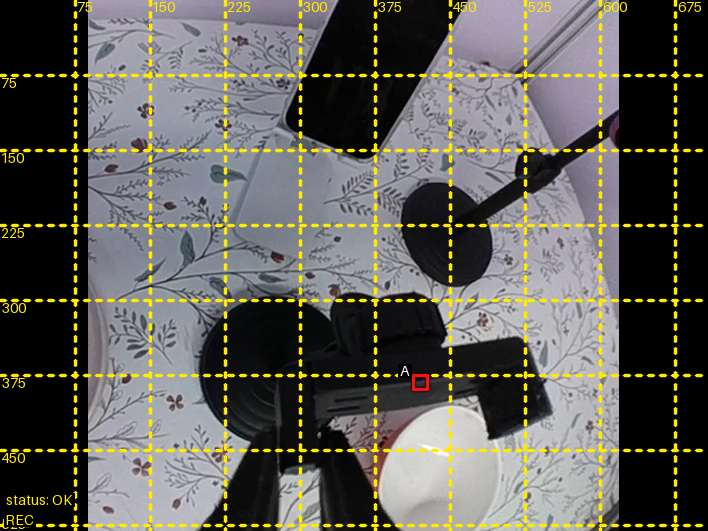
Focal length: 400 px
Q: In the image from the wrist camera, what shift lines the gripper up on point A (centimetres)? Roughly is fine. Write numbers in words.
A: three centimetres right and two centimetres up
